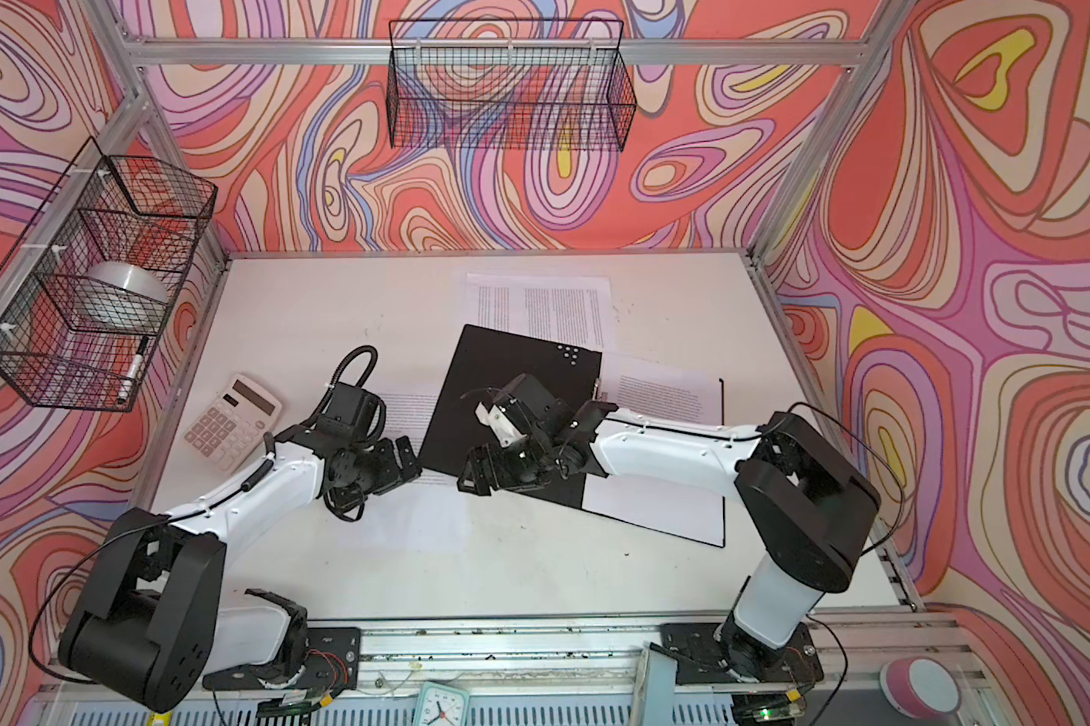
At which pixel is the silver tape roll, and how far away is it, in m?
(130, 295), 0.708 m
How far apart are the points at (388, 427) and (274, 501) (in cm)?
42.5
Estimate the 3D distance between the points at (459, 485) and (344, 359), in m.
0.261
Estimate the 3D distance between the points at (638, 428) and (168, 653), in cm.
46.1
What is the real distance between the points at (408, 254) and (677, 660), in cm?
89.3
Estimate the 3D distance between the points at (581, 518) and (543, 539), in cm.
6.7
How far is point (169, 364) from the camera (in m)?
1.071
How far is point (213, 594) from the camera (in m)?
0.441
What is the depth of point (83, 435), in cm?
83.6
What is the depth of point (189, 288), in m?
1.150
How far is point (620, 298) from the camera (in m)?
1.166
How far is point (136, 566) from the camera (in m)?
0.466
